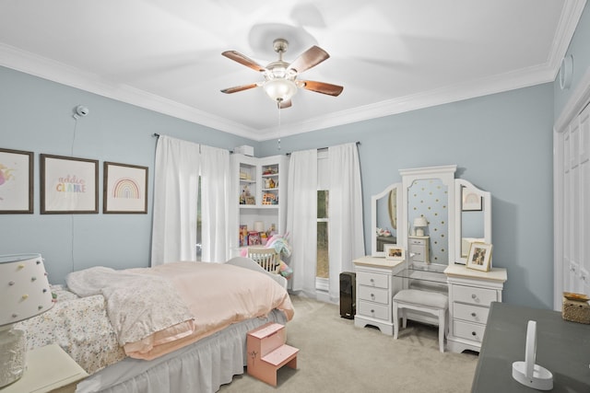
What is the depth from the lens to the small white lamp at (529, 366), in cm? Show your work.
Edge pixels: (528, 320), (550, 390)
Actual size across the view: about 22.0 cm
Size in pixels = sqrt((550 - 528)^2 + (390 - 320)^2) = 73 px
Focal length: about 290 px
Depth = focal length * actual size / size in pixels = 290 * 22.0 / 73 = 87.4 cm
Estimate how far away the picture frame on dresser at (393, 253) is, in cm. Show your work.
Edge pixels: (384, 252), (405, 252)
Actual size across the view: about 25.0 cm
Size in pixels = 405 - 384 = 21 px
Depth = focal length * actual size / size in pixels = 290 * 25.0 / 21 = 345.2 cm
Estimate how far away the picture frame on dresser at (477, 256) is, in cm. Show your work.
Edge pixels: (479, 241), (479, 270)
Actual size across the view: about 29.5 cm
Size in pixels = 270 - 241 = 29 px
Depth = focal length * actual size / size in pixels = 290 * 29.5 / 29 = 295.0 cm
